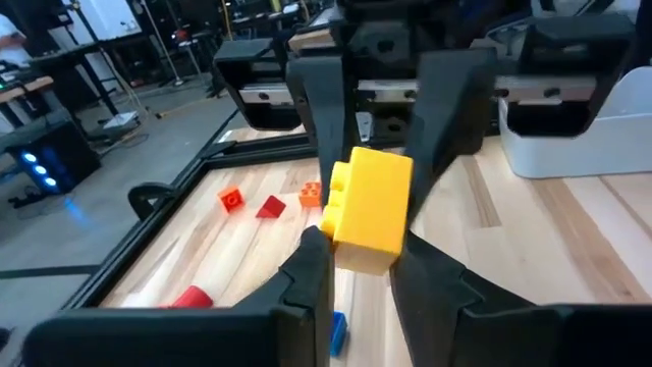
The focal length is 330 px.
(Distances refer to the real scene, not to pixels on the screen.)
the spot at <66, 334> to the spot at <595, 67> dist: 184 millimeters.
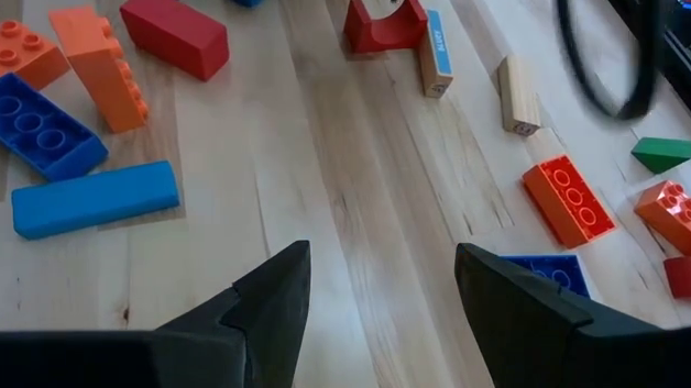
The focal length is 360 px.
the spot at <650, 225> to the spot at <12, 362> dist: 376 millimeters.
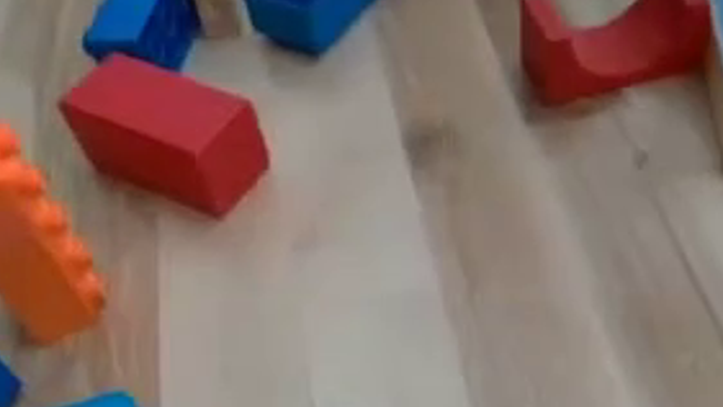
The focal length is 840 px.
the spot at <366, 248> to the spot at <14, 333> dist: 113 millimeters.
